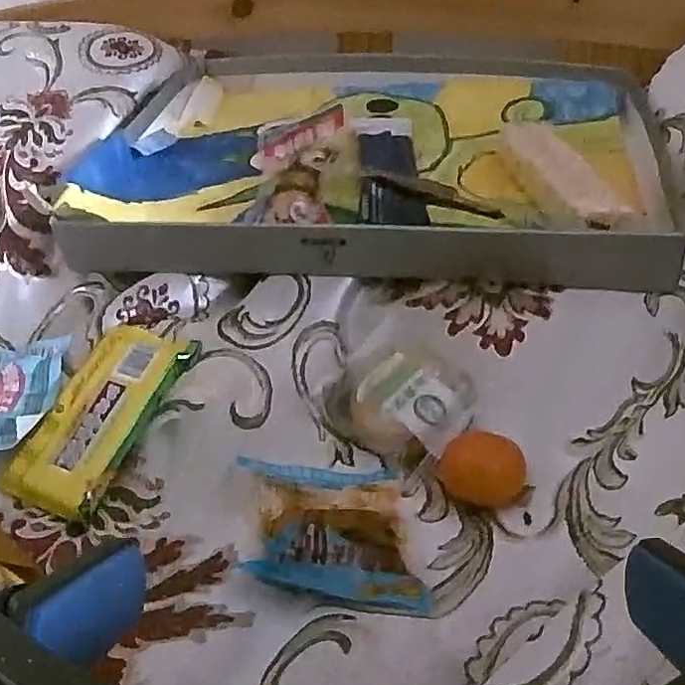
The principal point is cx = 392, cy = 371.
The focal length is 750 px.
- Compute the position of the blue packet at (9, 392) relative to the camera in millimeters. Axis convention: x right, y up, z backward.
= (-190, -13, -343)
- With axes x right, y up, z backward, give the vector in millimeters that goes from the camera to the yellow snack bar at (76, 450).
= (-142, -39, -319)
